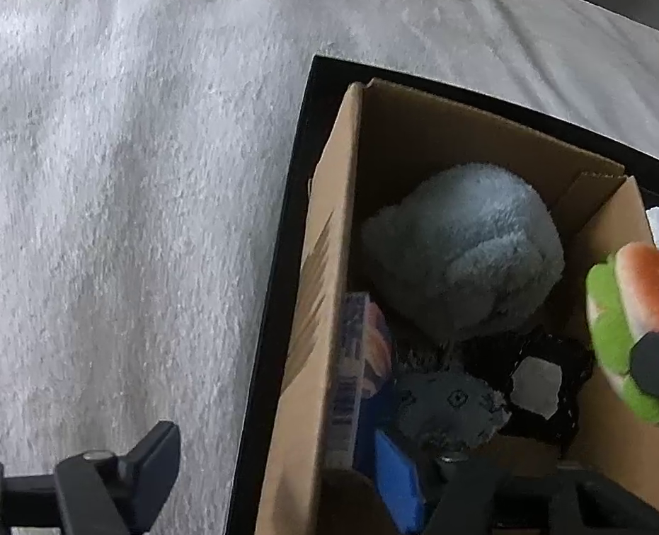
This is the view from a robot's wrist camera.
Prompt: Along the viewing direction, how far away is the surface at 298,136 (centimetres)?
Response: Close to 29.0cm.

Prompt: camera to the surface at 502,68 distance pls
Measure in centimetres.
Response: The depth is 44.4cm.

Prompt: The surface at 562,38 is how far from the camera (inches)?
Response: Close to 19.9in.

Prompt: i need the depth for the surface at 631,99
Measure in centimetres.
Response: Around 47.3cm.

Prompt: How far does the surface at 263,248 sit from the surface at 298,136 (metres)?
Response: Approximately 0.067m.

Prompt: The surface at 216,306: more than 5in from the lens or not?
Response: yes

